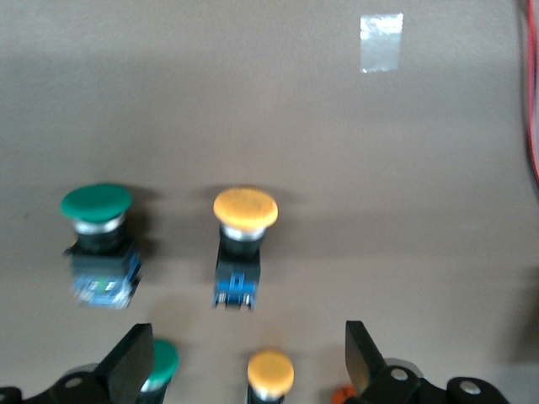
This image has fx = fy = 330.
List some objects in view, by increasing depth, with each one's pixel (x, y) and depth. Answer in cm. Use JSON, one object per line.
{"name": "clear tape piece", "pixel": [381, 34], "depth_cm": 18.7}
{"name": "yellow push button", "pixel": [244, 209], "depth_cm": 19.7}
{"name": "green push button", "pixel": [101, 203], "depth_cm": 19.8}
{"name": "yellow push button", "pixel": [270, 372], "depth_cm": 26.9}

